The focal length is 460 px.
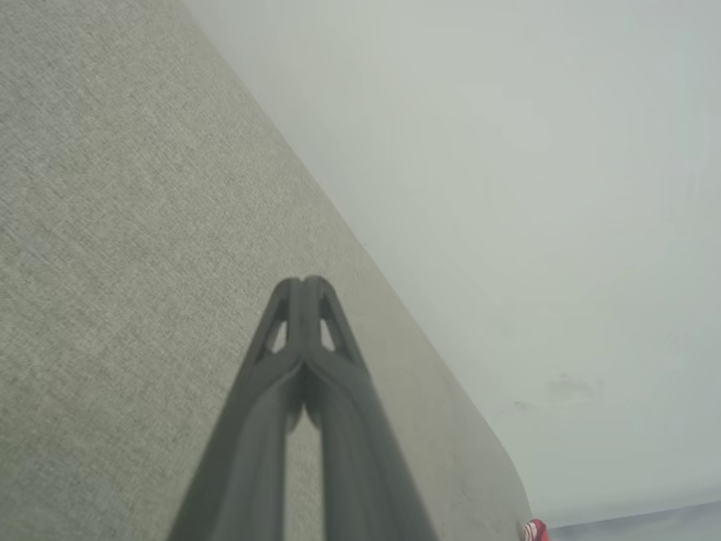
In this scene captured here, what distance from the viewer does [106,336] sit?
17.8 centimetres

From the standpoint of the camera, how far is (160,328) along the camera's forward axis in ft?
0.667

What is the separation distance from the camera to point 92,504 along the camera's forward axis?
0.155 meters

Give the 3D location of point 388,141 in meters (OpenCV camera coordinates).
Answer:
(0.038, -0.174, 0.623)

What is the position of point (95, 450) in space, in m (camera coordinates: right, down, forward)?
(-0.096, 0.066, 0.161)

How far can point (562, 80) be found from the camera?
1.877 ft

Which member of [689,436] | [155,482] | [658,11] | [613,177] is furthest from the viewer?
[689,436]

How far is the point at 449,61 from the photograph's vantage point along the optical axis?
1.844ft

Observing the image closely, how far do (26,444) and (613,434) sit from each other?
1.068m

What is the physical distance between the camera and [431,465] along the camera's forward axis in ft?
1.297

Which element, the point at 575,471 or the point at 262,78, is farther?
the point at 575,471

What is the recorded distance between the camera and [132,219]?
211 mm

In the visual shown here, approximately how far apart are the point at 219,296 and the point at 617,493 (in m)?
1.184

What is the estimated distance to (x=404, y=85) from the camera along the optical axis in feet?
1.900

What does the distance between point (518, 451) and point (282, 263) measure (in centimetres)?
90.1

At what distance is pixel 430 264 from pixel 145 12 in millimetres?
539

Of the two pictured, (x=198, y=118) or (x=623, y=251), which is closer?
(x=198, y=118)

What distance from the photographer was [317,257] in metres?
0.363

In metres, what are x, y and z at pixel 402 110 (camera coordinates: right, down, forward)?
(0.054, -0.207, 0.598)

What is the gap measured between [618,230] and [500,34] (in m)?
0.336

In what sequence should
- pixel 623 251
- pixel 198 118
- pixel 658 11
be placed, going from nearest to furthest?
pixel 198 118 → pixel 658 11 → pixel 623 251

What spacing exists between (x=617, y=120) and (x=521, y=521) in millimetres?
511
